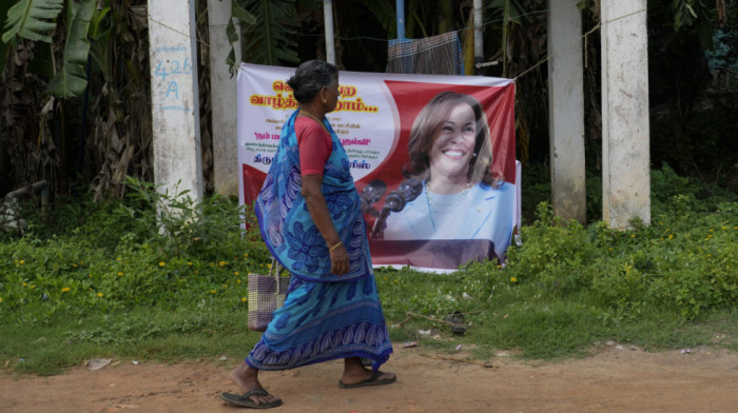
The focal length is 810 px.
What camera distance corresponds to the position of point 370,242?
712 cm

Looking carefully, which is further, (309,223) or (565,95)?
(565,95)

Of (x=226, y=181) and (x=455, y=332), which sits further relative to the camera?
(x=226, y=181)

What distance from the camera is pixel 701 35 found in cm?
945

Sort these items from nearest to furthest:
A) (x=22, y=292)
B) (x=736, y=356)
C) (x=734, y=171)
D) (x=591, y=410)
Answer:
1. (x=591, y=410)
2. (x=736, y=356)
3. (x=22, y=292)
4. (x=734, y=171)

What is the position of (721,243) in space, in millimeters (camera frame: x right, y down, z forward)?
(2612, 277, 6020)

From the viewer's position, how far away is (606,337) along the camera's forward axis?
5160mm

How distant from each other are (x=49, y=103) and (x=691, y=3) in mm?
6887

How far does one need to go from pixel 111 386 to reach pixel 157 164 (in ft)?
9.05

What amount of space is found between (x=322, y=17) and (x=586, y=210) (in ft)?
12.1

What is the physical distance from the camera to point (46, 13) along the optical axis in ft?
21.3

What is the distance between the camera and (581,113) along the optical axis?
320 inches

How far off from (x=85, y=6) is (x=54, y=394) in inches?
139

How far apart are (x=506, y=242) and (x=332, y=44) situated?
2450 millimetres

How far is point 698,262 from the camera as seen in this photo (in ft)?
18.4

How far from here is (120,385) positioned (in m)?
4.64

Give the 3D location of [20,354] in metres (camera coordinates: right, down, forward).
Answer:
(-2.18, 0.93, 5.08)

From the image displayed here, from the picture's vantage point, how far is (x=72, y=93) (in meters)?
6.72

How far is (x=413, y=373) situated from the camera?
4711mm

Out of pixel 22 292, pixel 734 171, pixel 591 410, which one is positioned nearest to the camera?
pixel 591 410

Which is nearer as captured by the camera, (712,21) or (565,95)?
(565,95)

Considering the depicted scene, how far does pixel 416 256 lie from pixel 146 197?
2.32 m

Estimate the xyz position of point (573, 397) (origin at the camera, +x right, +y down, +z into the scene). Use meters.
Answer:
(1.06, 0.99, 4.21)
